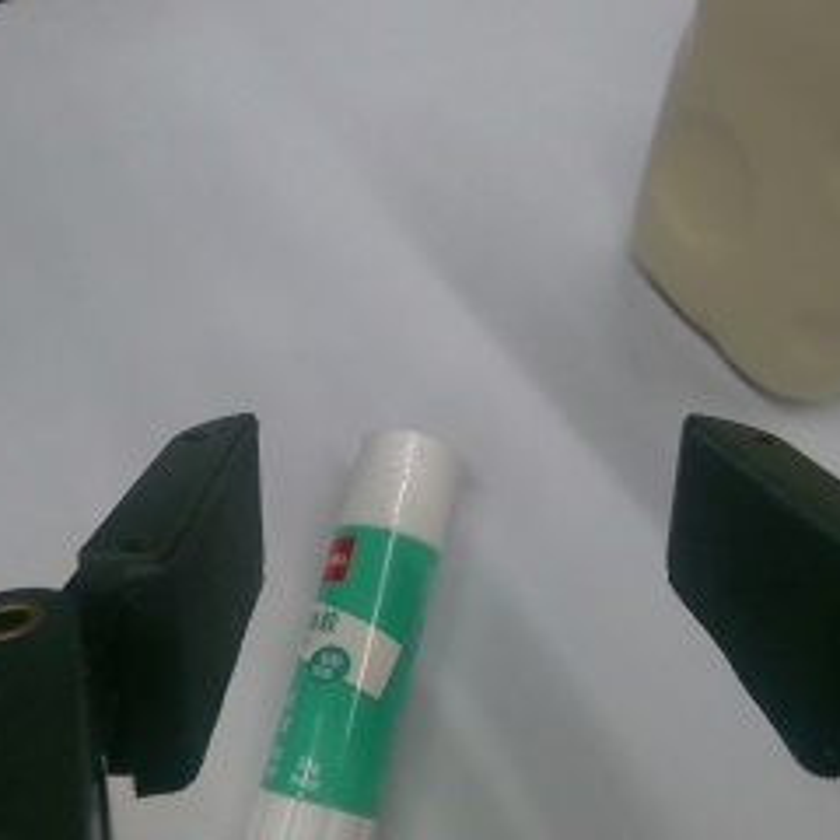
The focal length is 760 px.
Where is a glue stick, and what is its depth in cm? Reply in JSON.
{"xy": [330, 747], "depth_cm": 15.1}
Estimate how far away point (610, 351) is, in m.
0.220
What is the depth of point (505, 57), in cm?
28.8
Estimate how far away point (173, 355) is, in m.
0.229
